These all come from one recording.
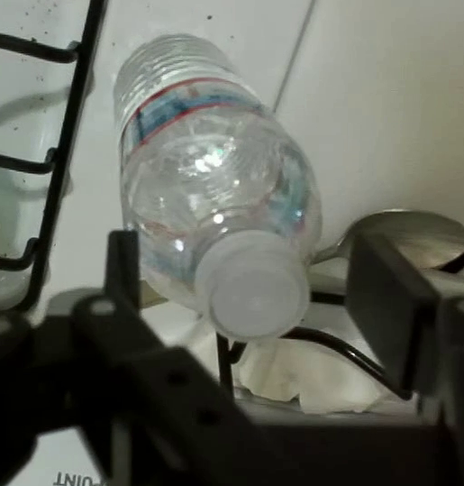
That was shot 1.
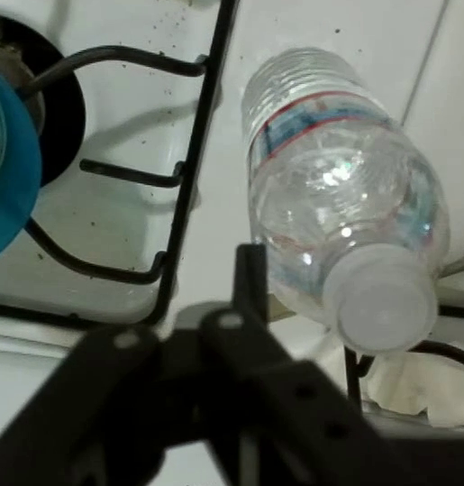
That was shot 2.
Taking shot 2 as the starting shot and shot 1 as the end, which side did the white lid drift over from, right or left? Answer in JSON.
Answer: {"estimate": "right"}
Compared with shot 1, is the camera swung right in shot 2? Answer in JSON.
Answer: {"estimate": "no"}
